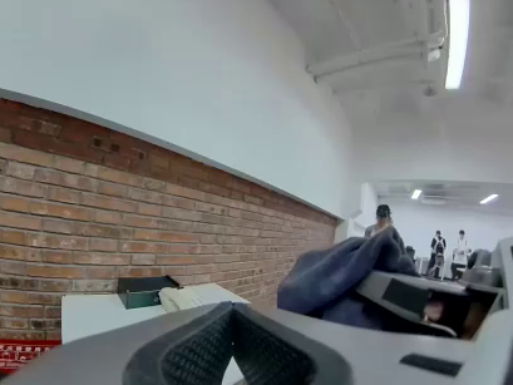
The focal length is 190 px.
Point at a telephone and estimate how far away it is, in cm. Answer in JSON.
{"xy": [174, 300], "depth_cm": 66.5}
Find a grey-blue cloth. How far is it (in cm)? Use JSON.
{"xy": [322, 280], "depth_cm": 14.2}
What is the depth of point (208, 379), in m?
0.080
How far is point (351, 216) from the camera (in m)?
2.816
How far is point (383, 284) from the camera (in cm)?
12.1
